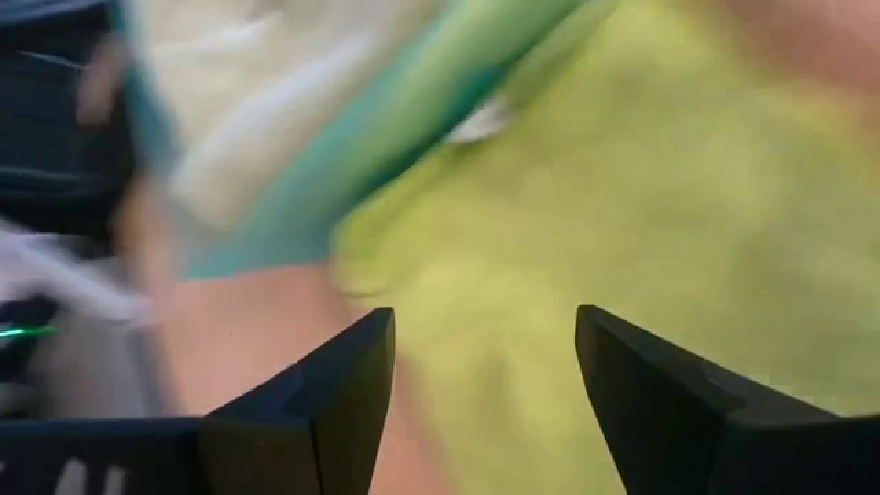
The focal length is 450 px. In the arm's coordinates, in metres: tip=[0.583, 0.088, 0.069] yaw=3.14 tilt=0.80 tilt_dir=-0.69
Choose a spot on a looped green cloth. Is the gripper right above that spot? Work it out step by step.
Looped green cloth: pixel (667, 200)
Going straight down, the gripper lands at: (583, 317)
Offset right in the image ≈ 0.029 m
Offset up in the image ≈ 0.037 m
Image right, in the arm's axes = (cos(yaw), sin(yaw)) = (cos(3.14), sin(3.14)) = (-1.000, 0.002)
Image up, in the arm's axes = (-sin(yaw), cos(yaw)) = (-0.002, -1.000)
Move = offset right × image right + offset up × image up = 0.029 × (-1.000, 0.002) + 0.037 × (-0.002, -1.000) = (-0.029, -0.037) m
New position = tip + move = (0.583, 0.088) + (-0.029, -0.037) = (0.554, 0.051) m
Distance to move = √((-0.029)² + (-0.037)²) = 0.047 m
Lined up (within 0.02 m)? 0.047 ≥ 0.02, so no
